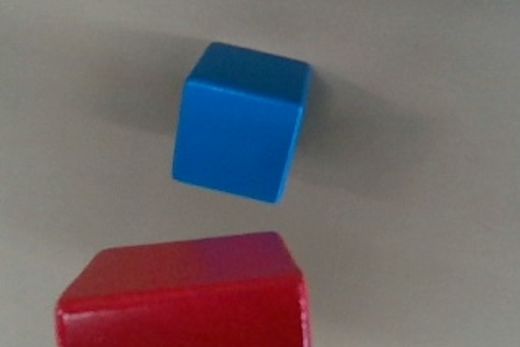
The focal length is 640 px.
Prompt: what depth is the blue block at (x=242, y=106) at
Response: Around 25.8 cm.

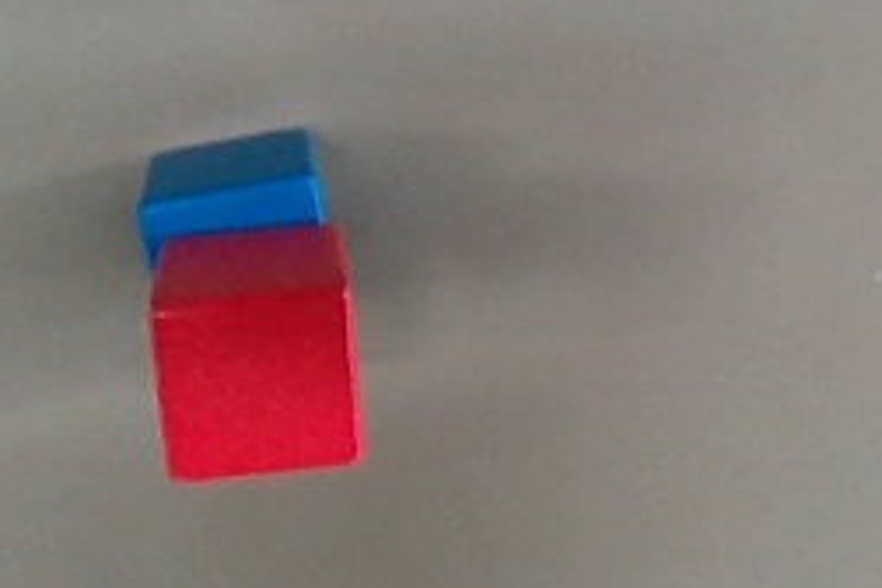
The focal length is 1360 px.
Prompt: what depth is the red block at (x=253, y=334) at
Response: Around 32.7 cm.

